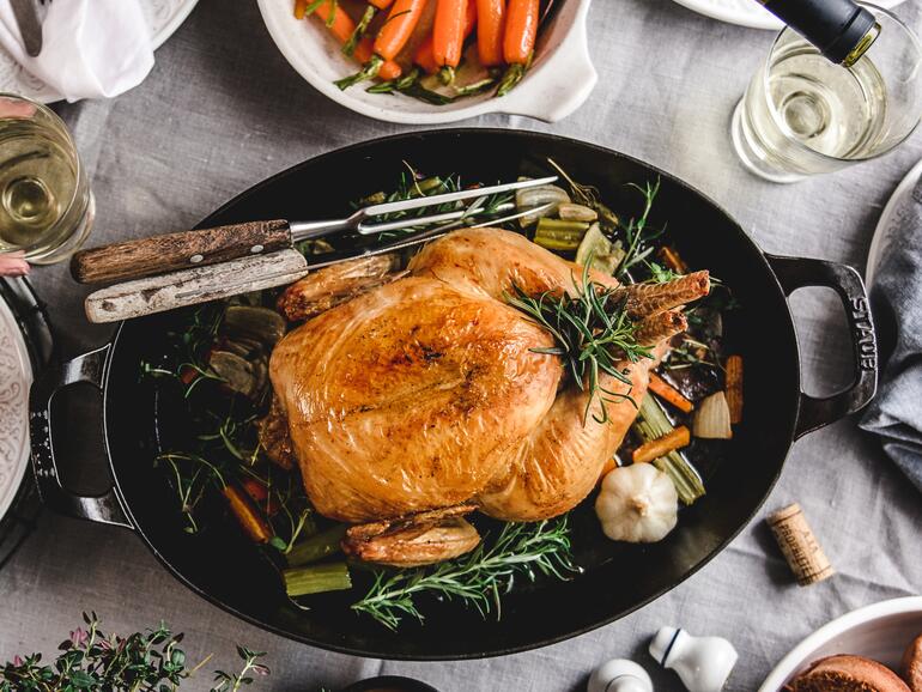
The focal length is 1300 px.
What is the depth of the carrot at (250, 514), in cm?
76.6
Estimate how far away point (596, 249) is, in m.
0.78
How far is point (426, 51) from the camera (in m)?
0.78
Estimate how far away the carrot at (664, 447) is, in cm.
79.1
